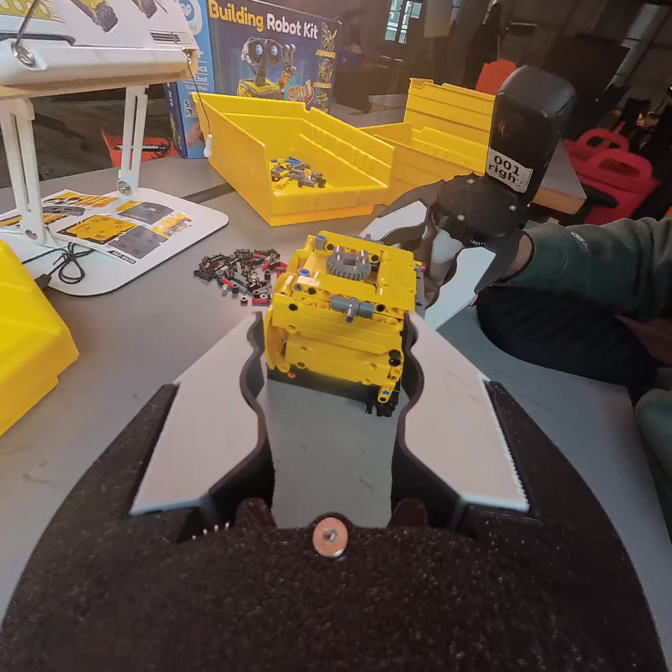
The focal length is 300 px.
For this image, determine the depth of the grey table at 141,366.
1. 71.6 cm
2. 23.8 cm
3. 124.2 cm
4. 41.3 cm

2

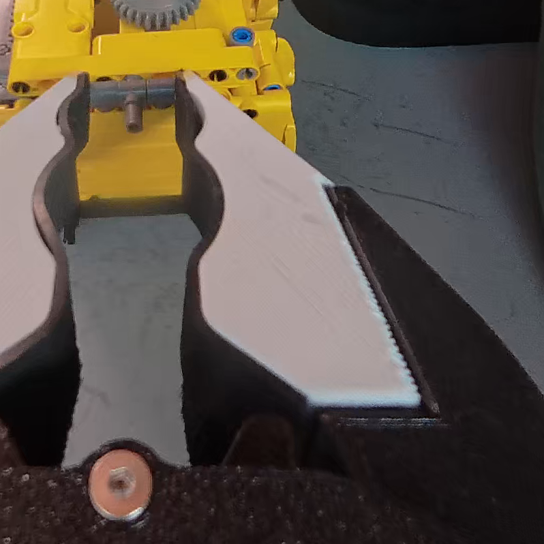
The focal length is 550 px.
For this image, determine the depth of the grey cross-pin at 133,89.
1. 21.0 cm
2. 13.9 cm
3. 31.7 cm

2

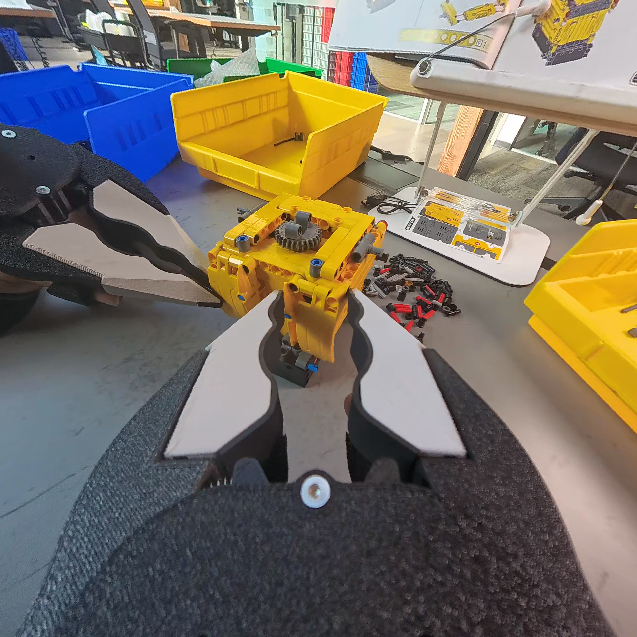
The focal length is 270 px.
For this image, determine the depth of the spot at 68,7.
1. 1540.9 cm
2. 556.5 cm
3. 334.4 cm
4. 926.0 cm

3

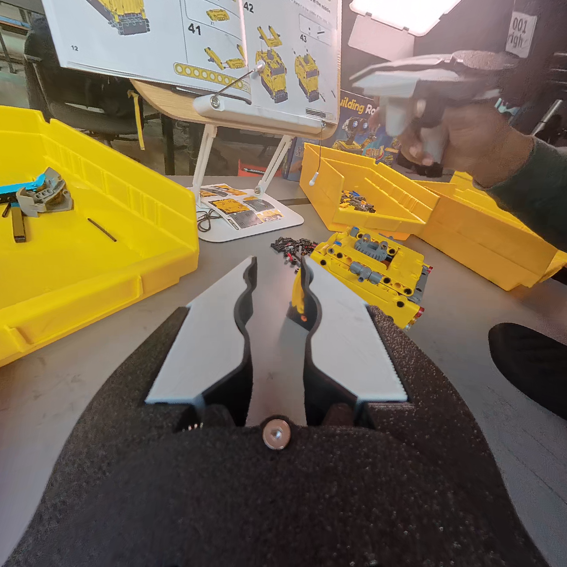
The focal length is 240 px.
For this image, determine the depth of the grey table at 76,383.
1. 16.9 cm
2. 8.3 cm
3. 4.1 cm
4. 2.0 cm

1

